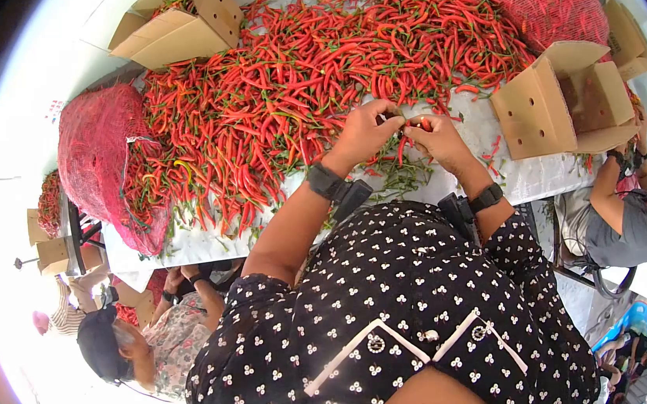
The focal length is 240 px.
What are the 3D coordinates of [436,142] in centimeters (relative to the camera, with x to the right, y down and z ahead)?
(16.5, -9.0, 32.2)

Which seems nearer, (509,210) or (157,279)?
(509,210)

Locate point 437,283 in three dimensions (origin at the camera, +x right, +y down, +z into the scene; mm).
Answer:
(96, 69, 180)

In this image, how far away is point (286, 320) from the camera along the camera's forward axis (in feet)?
0.587

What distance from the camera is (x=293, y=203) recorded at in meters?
0.339

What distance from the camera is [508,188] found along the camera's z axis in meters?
0.413

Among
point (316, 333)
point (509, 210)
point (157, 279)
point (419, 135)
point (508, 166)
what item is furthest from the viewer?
point (157, 279)

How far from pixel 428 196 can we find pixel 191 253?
22.75 inches

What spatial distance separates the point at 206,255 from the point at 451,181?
0.579m

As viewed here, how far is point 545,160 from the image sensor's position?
38.7 cm

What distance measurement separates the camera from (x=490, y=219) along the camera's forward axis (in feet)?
0.921

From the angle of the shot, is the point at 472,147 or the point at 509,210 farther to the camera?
the point at 472,147

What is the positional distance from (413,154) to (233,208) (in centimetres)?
39.2

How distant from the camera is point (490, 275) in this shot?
0.178 metres

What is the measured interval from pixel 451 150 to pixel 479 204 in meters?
0.090

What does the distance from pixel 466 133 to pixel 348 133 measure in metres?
0.282

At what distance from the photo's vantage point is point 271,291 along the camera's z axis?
0.242 m

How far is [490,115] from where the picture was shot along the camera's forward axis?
16.40 inches

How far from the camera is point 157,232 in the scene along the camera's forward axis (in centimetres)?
56.6

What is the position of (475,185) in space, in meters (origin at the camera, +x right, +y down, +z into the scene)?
(0.217, -0.027, 0.297)

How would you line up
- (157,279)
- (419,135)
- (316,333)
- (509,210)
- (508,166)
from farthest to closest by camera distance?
(157,279)
(508,166)
(419,135)
(509,210)
(316,333)

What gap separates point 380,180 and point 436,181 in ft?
0.365

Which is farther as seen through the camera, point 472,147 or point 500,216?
point 472,147
